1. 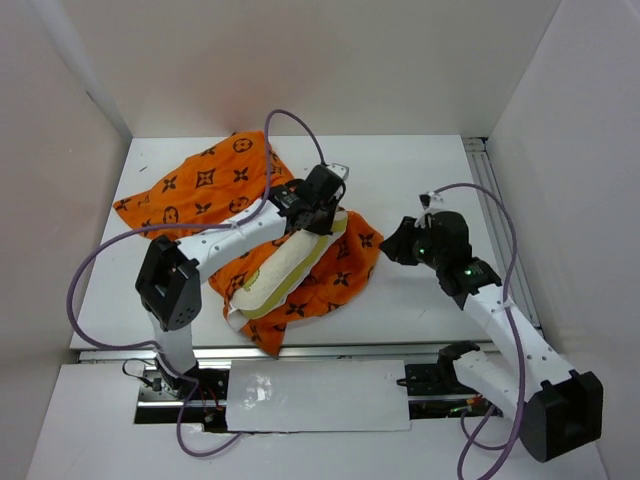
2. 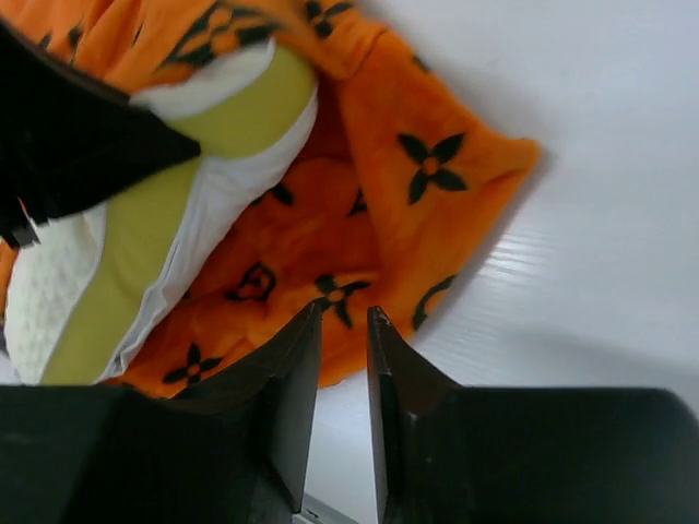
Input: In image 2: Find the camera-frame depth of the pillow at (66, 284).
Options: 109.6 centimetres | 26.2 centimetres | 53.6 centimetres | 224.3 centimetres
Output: 26.2 centimetres
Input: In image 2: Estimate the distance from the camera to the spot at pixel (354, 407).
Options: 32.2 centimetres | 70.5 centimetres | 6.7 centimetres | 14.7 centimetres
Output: 32.2 centimetres
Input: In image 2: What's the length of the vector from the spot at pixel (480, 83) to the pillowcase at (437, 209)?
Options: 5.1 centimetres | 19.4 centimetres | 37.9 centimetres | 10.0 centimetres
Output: 10.0 centimetres
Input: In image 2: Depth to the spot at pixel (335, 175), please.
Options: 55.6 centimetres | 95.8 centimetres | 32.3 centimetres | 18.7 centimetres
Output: 32.3 centimetres
